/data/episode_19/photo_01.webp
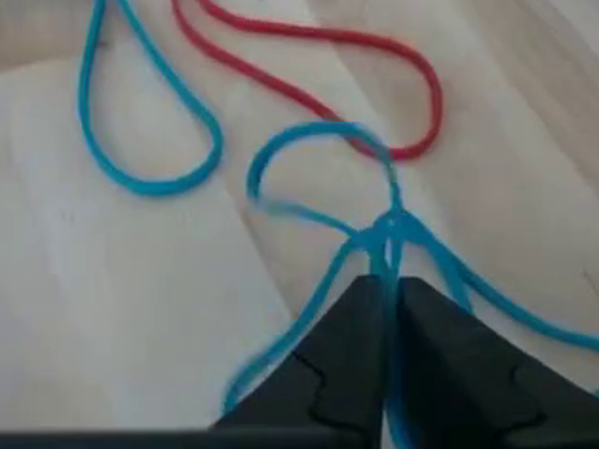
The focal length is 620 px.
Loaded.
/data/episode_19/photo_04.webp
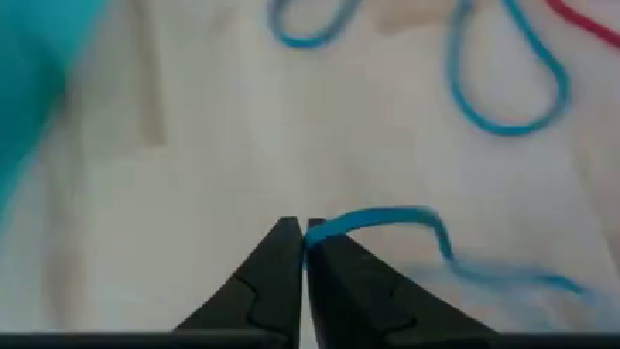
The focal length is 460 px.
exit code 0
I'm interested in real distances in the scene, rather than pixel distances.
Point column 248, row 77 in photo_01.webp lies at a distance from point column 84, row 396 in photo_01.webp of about 0.09 metres.
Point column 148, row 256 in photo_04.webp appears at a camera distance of 0.17 metres.
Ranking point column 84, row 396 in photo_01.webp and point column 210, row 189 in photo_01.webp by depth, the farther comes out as point column 210, row 189 in photo_01.webp.
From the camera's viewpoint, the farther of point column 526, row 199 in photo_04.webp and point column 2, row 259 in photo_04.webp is point column 2, row 259 in photo_04.webp.
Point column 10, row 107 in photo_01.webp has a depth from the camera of 0.15 metres.
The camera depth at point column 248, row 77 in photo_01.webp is 0.16 metres.
